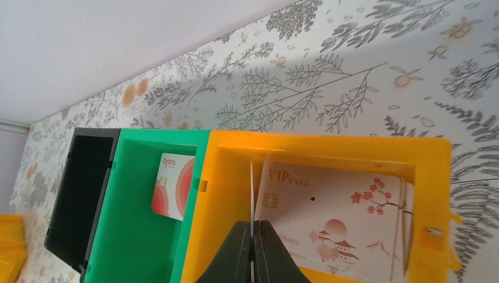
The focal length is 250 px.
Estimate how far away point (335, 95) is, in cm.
19.9
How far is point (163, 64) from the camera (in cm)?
37.1
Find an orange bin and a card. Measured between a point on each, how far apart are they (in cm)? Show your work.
Orange bin: pixel (413, 158), depth: about 9.3 cm
Card: pixel (172, 188), depth: about 23.0 cm
Difference in the image plane: about 13.6 cm
Depth difference = 23.0 - 9.3 = 13.7 cm
Straight-line distance = sqrt(difference in the image plane^2 + depth difference^2) = sqrt(13.6^2 + 13.7^2) = 19.3 cm
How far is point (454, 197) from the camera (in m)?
0.142
